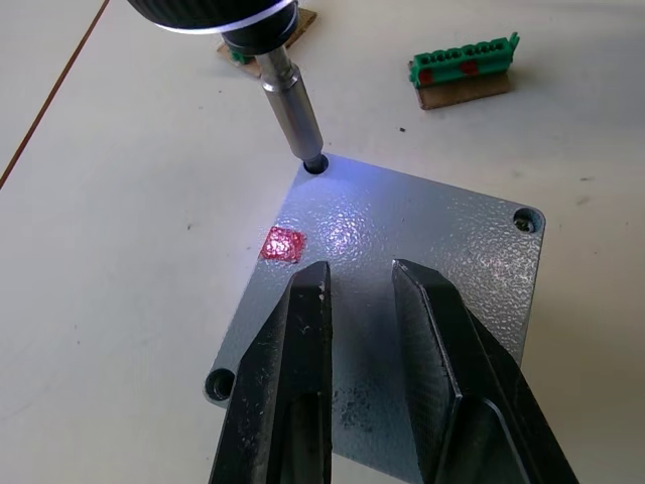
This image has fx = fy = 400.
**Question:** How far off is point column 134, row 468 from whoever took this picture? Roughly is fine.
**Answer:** 0.14 meters.

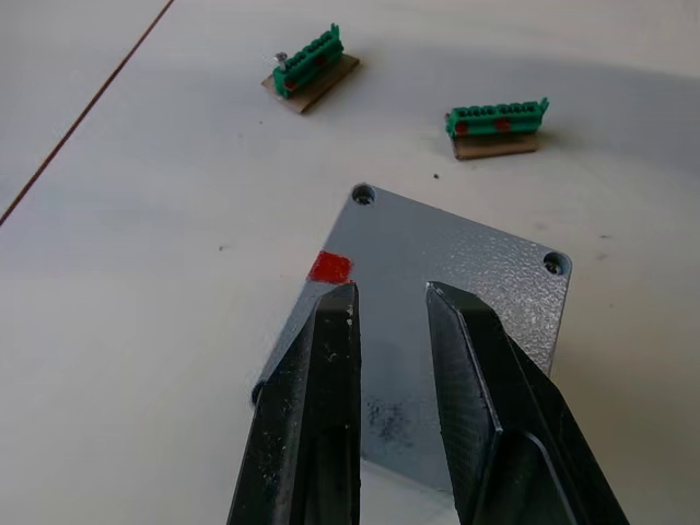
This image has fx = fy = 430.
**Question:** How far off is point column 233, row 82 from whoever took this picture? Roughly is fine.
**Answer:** 0.24 meters.

